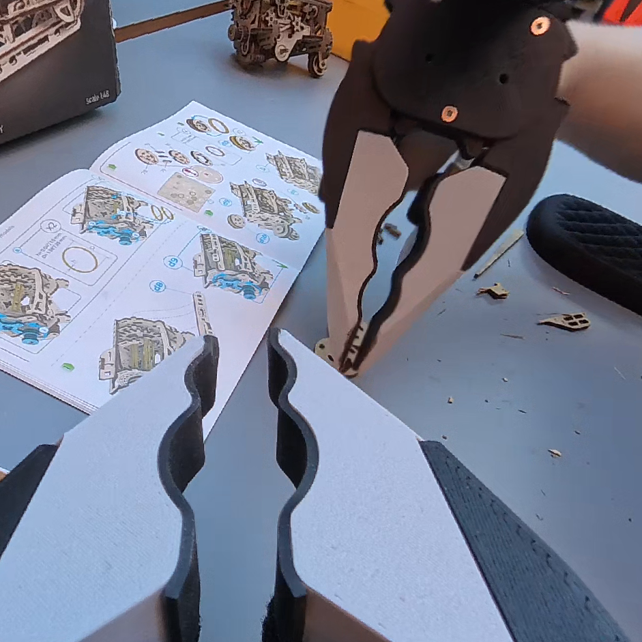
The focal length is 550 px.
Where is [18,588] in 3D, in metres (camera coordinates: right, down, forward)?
(-0.039, 0.035, 0.062)

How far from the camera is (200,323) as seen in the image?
0.872 feet

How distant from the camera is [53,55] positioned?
32.1 centimetres

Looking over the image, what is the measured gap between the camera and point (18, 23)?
294mm

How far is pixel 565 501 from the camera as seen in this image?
0.890ft

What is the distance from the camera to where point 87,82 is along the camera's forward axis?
0.352m

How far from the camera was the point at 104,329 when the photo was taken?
24.2 cm

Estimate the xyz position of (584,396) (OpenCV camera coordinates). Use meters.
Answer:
(0.151, 0.048, 0.343)

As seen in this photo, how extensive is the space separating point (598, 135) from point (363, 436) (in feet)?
1.114

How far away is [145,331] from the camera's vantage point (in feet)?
0.818

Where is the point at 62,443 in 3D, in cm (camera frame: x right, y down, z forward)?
(-4.5, 2.2, 8.9)

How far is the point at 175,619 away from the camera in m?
0.066

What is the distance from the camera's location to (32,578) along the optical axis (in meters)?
0.064
